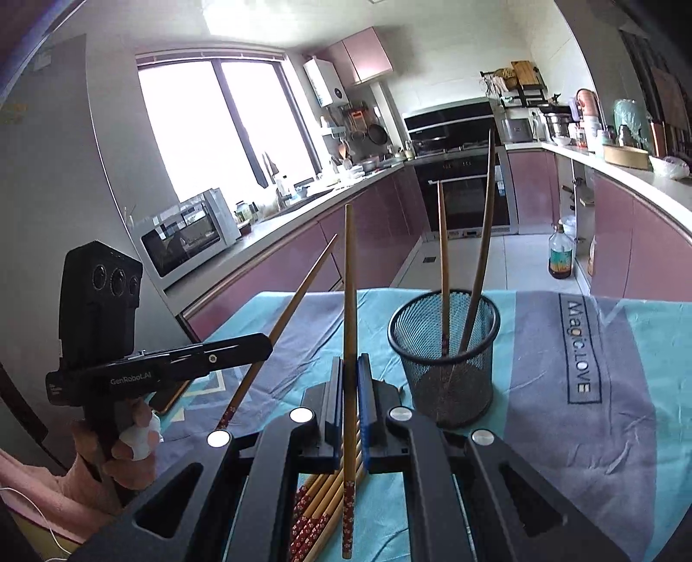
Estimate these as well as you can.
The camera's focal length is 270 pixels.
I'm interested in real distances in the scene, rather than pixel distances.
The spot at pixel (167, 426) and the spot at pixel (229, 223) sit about 86 centimetres from each other.
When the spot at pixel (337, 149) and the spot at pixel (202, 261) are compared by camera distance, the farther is the spot at pixel (337, 149).
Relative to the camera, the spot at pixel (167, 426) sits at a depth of 32 centimetres.
